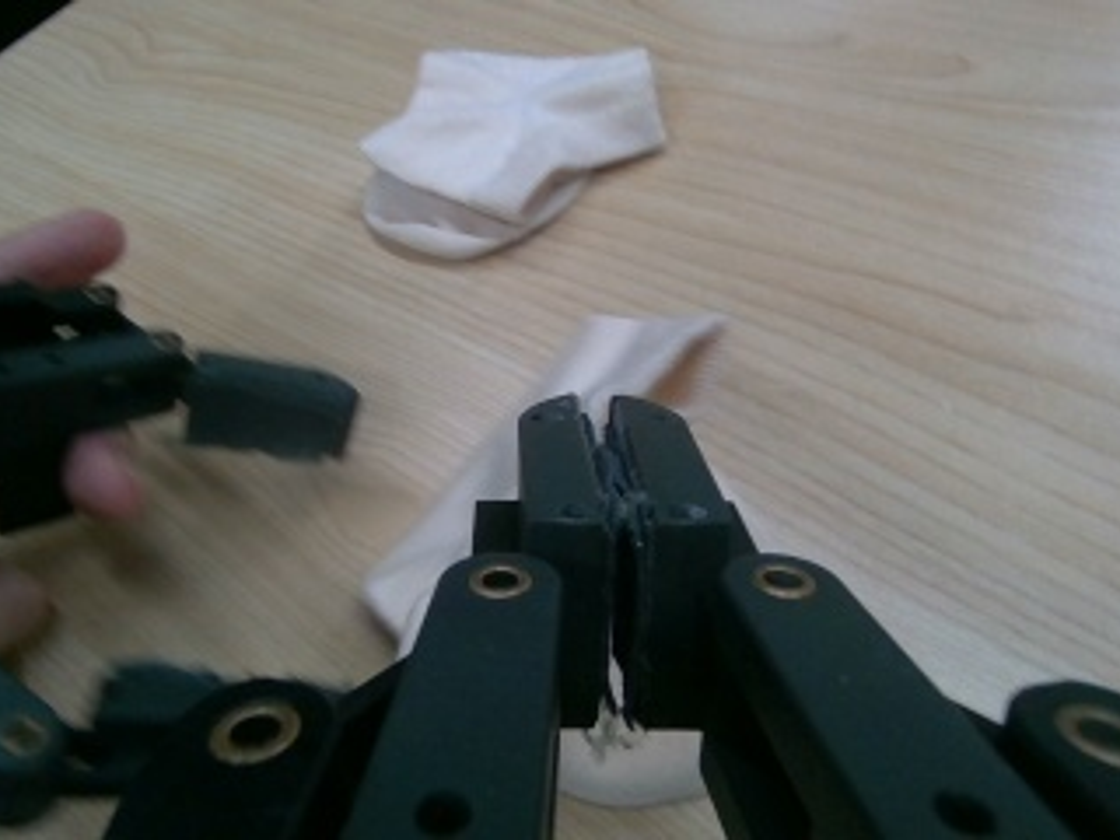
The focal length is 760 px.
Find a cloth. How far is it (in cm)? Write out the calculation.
Position in the image: (516, 120)
Edges: (369, 154), (638, 154)
Size in the image = 638 - 369 = 269 px
Real size ≈ 8.6 cm
Depth = focal length * real size / size in the image = 760 * 8.6 / 269 = 24.3 cm
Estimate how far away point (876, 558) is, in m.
0.168
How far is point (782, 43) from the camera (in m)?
0.270
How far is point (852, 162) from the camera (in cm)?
23.3
